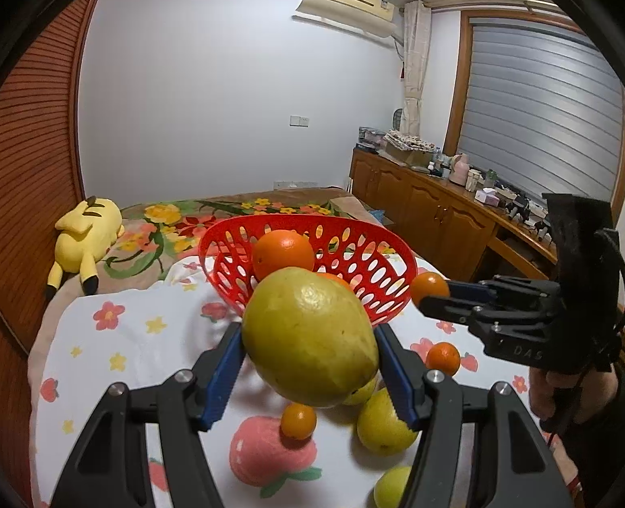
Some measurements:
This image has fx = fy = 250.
Distance from camera to the large yellow-green fruit at pixel <310, 337>: does it exceed 5 cm? -> Yep.
is the camera less than 8 cm away from the small orange at pixel <429, 286> -> Nope.
Does point <263, 364> appear closer to the camera than the floral sheet at pixel <125, 357> in this picture? -> Yep.
